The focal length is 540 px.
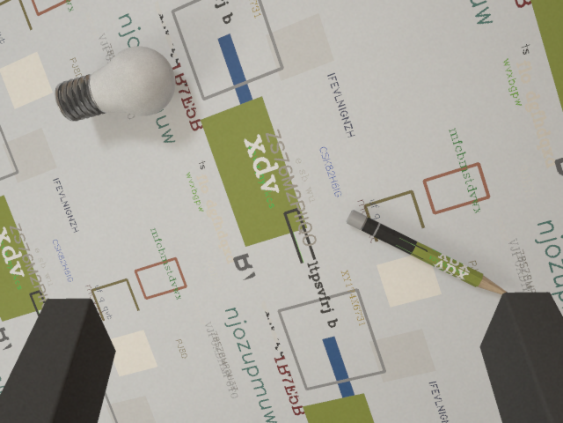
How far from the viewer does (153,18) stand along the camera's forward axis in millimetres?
342

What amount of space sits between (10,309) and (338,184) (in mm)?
266

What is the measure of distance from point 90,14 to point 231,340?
0.776 ft

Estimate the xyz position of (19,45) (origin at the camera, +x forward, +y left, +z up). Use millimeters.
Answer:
(365, 178, 113)

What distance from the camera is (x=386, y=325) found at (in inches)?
13.57

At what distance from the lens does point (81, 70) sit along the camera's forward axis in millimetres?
359

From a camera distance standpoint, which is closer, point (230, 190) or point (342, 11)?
point (342, 11)

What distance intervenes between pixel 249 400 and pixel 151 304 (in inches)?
3.78

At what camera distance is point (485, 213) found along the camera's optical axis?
12.59 inches

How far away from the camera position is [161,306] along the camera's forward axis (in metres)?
0.38

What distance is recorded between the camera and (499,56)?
0.996ft

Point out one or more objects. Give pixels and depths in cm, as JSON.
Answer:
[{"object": "pencil", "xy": [422, 252], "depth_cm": 32.3}, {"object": "bulb", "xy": [120, 86], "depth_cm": 31.1}]

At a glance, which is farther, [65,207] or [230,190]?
[65,207]

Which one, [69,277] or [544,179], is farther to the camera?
[69,277]

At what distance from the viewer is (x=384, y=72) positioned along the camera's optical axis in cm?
31.8

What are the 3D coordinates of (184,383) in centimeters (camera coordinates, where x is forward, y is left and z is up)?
(38.4, 7.0, -12.3)

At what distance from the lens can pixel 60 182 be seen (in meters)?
0.38

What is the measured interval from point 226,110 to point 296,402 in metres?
0.20
